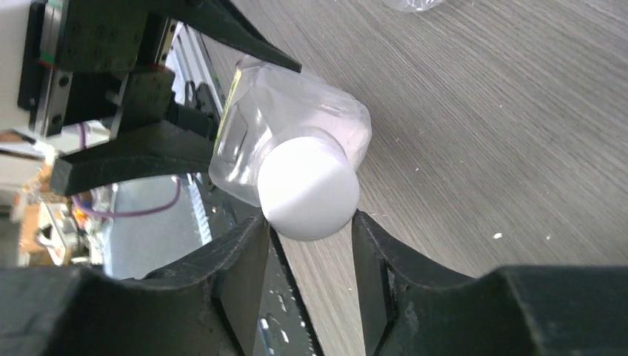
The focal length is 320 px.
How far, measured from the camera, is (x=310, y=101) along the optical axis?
167mm

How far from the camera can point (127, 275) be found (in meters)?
0.62

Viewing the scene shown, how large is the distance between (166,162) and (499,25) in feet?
0.87

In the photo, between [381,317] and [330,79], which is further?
[330,79]

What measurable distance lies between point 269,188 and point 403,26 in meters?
0.26

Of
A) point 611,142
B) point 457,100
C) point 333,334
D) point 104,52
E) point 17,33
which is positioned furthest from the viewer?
point 333,334

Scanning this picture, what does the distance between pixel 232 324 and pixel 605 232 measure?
0.22m

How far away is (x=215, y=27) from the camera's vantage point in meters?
0.17

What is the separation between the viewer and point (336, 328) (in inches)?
11.76

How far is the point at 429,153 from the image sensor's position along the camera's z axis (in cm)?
26.9

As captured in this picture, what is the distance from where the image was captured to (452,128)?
26.0cm

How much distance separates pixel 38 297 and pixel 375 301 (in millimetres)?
73

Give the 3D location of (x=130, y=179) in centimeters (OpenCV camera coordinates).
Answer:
(-10.9, 0.0, 18.8)

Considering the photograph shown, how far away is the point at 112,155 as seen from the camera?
17.3 cm

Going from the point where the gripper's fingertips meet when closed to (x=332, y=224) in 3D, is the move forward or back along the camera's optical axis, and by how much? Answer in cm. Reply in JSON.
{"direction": "back", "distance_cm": 1.8}

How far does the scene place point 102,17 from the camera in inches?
5.68

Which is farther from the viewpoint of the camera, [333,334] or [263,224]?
[333,334]

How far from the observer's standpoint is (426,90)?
0.28 metres

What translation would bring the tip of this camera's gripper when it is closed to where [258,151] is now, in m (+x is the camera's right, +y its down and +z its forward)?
(-0.025, -0.030, 0.007)

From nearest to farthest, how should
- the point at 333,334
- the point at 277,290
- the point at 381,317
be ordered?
the point at 381,317, the point at 333,334, the point at 277,290

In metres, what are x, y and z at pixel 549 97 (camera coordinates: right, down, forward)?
(0.161, -0.056, 0.218)

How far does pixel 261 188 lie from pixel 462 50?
22.8cm

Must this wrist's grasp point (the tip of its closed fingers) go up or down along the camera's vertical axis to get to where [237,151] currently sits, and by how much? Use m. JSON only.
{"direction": "up", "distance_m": 0.030}

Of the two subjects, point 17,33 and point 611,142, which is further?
point 611,142

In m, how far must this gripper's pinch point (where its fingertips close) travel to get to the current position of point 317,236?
0.02

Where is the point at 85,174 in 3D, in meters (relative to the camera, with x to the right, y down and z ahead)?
(-0.118, -0.002, 0.163)

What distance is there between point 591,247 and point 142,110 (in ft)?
0.96
